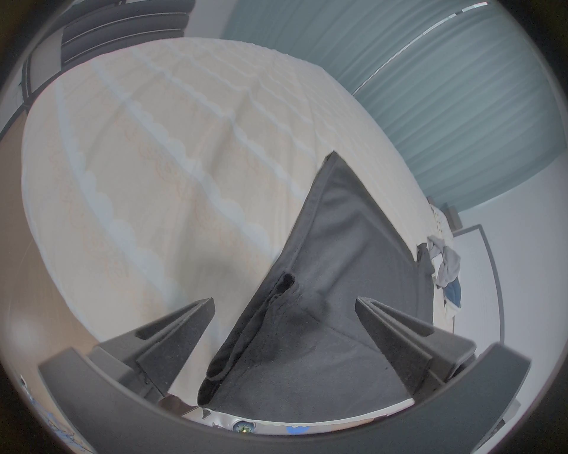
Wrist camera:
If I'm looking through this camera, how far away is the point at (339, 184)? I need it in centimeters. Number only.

21.8

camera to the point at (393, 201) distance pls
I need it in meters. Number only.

0.367

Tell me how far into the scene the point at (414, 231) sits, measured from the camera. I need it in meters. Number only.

0.414

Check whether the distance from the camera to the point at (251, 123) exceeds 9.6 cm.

yes

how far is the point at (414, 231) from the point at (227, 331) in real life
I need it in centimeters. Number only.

57.9

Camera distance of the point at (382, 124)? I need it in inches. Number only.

43.6

